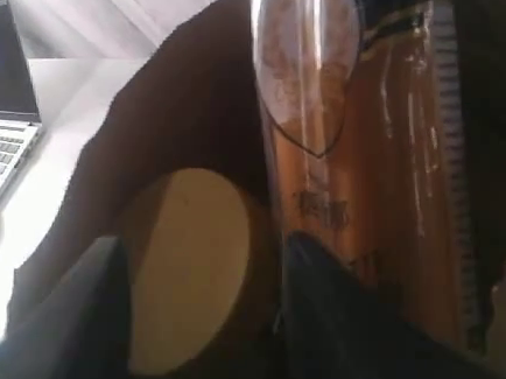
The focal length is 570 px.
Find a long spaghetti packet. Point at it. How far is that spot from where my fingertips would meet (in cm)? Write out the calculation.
Where the fingertips would meet: at (197, 289), depth ~ 12.0 cm
Long spaghetti packet: at (356, 57), depth ~ 19.0 cm
Ahead = object depth - fingertip depth = 19.0 - 12.0 = 7.0 cm
Right of the fingertips ~ 5.3 cm
Down from the fingertips ~ -5.7 cm
Straight-line distance = sqrt(ahead**2 + right**2 + down**2) = sqrt(7.0**2 + 5.3**2 + (-5.7)**2) = 10.5 cm
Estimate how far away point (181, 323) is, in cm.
22.6
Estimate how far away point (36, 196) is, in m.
0.752
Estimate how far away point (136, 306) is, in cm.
24.6
